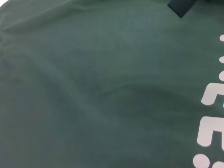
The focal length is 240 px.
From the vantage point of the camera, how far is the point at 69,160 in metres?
0.26

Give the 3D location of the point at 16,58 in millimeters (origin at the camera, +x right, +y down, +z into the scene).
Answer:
(-154, -41, 397)

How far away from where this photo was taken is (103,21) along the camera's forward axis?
1.282 ft

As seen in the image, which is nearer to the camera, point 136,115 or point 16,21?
point 136,115

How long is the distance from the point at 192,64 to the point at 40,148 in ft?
0.65

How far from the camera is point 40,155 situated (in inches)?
10.66

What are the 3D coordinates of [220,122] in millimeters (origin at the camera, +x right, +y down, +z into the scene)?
(101, 36, 229)

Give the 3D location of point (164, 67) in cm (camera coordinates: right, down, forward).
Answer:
(6.3, -2.0, 29.2)

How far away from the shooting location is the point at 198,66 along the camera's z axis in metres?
0.28

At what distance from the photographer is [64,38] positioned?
0.40 m

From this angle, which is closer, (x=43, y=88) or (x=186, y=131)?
(x=186, y=131)

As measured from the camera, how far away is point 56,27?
42.6cm

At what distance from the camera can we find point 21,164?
0.27m

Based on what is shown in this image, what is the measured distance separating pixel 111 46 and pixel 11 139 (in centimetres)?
17.7

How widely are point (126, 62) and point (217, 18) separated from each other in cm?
12.7

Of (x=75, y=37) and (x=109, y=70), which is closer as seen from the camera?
(x=109, y=70)

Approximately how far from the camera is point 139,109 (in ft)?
0.87

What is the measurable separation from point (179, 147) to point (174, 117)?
0.03m

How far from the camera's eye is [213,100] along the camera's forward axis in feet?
0.81

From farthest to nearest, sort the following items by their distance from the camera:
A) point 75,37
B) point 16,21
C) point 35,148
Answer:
1. point 16,21
2. point 75,37
3. point 35,148

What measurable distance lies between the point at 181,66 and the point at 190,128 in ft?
0.26

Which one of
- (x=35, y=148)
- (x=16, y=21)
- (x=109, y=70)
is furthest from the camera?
(x=16, y=21)

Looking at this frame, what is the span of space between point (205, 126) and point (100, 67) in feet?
0.51
